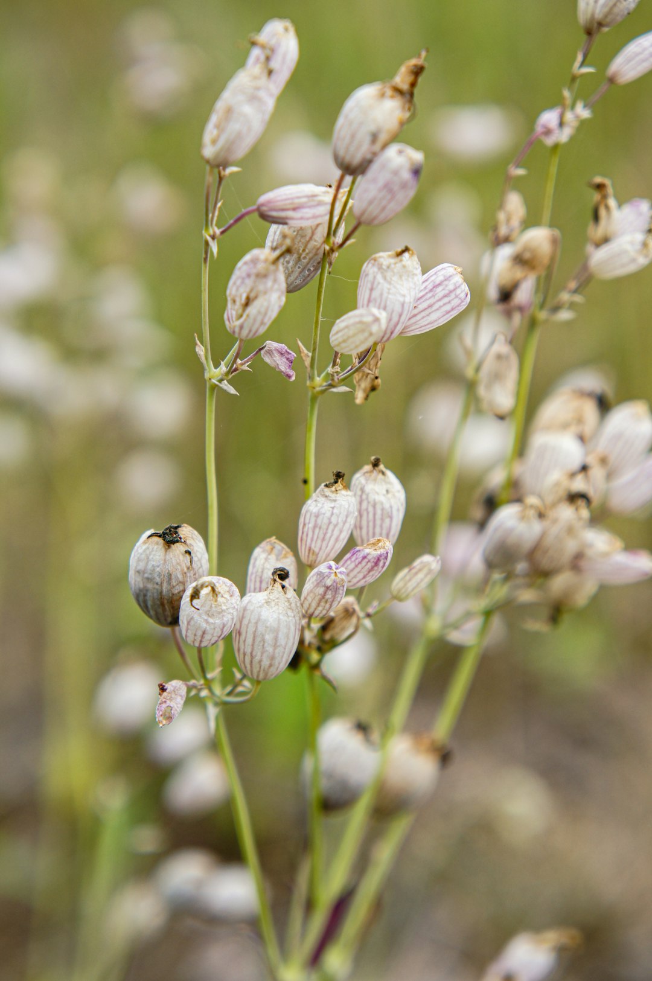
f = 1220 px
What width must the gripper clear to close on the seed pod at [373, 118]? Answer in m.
0.008 m.
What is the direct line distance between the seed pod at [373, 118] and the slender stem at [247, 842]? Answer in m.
0.114 m.
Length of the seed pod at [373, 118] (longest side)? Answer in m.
0.018 m.
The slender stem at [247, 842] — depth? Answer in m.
0.197 m.
